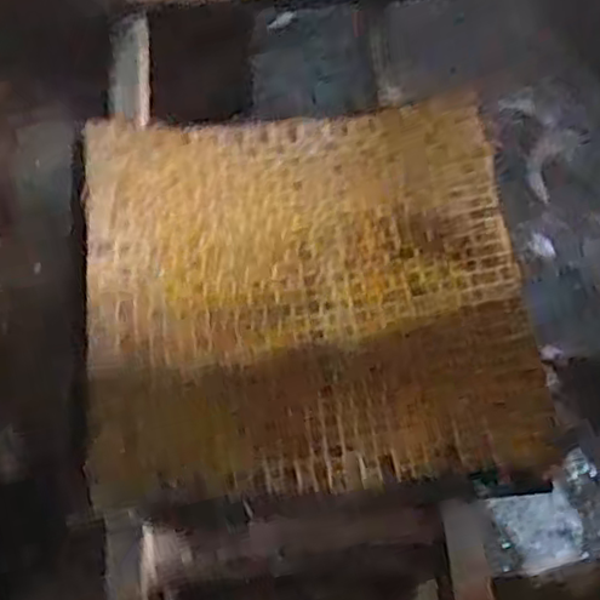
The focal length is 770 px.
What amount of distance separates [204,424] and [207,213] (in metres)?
0.275

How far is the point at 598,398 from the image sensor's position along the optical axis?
137.1 cm

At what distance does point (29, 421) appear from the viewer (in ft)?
3.603

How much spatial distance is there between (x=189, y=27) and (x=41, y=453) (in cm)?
90.7

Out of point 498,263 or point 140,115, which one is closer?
point 498,263

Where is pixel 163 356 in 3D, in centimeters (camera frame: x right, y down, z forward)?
(-14.8, 6.2, 82.4)

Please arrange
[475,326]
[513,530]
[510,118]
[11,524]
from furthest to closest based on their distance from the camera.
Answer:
[510,118] > [513,530] > [11,524] > [475,326]

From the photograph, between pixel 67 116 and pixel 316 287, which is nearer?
pixel 316 287

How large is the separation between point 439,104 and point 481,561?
666mm

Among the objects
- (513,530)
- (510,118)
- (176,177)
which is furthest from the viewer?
(510,118)

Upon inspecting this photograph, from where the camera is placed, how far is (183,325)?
871 mm

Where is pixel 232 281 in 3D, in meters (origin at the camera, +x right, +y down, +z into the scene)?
(-0.081, -0.020, 0.913)

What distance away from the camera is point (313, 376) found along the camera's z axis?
857mm

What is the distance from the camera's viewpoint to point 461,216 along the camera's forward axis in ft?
3.074

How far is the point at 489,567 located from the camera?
1155mm

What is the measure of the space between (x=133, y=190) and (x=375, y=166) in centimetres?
29.8

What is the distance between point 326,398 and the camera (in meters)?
0.842

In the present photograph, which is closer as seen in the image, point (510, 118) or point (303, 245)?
point (303, 245)

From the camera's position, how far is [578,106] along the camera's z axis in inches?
64.05

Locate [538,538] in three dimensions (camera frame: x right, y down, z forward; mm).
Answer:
(370, 372, 1192)

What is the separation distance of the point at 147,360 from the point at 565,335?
2.857ft

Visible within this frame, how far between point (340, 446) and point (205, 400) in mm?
153

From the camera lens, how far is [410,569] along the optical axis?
0.828m
